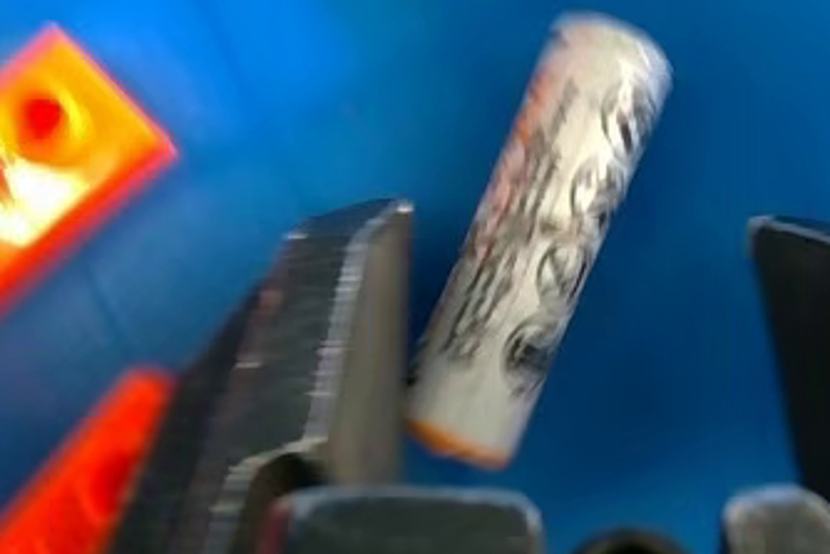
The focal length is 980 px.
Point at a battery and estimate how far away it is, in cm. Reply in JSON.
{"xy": [602, 80], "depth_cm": 11.4}
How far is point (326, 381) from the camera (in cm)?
7.0
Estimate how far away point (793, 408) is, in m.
0.100
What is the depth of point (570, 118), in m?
0.114
